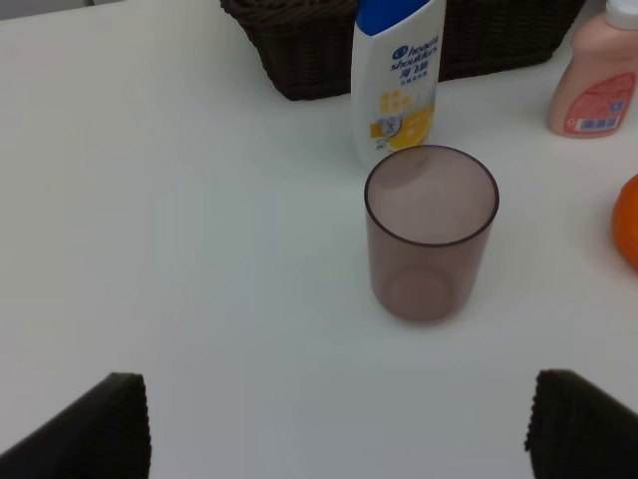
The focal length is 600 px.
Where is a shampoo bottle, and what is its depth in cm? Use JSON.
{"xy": [398, 80], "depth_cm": 37.0}
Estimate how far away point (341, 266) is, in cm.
41.8
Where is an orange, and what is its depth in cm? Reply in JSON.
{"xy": [628, 222], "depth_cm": 38.8}
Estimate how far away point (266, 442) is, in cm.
35.1
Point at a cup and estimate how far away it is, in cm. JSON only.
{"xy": [431, 232], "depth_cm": 36.8}
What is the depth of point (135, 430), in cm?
10.6
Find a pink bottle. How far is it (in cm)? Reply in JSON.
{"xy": [595, 82], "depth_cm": 43.4}
